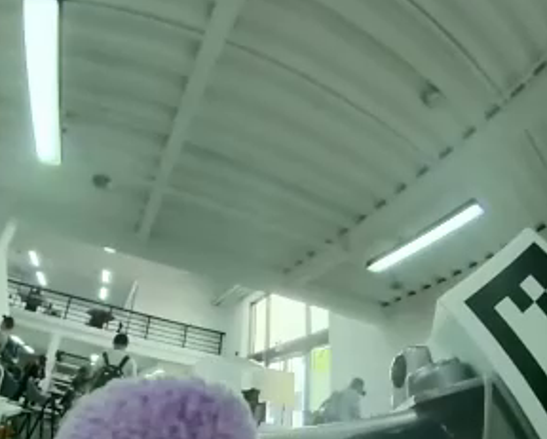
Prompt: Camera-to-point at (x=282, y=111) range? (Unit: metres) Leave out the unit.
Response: 2.14

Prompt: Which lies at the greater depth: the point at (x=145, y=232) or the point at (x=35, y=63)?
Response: point at (x=145, y=232)

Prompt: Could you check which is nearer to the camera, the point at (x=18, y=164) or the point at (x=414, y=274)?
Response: point at (x=18, y=164)

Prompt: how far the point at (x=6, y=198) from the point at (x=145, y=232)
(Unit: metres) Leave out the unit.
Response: 1.66

